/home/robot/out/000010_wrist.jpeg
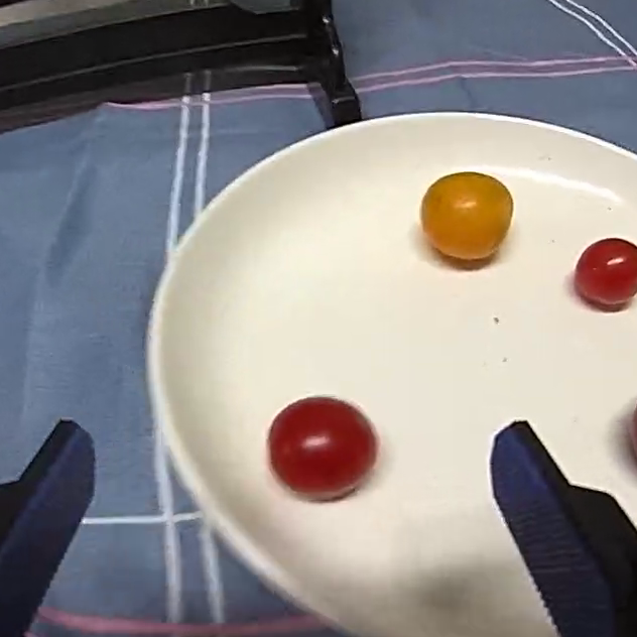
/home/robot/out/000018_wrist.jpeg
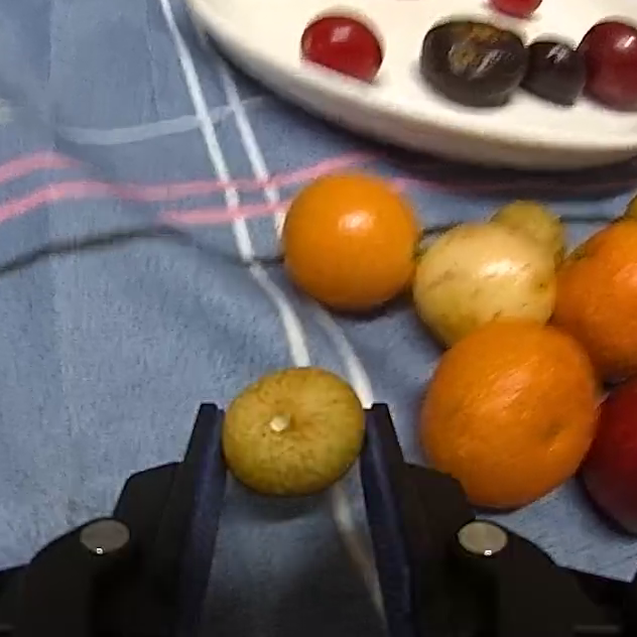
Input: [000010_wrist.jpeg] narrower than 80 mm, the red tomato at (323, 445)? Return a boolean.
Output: True
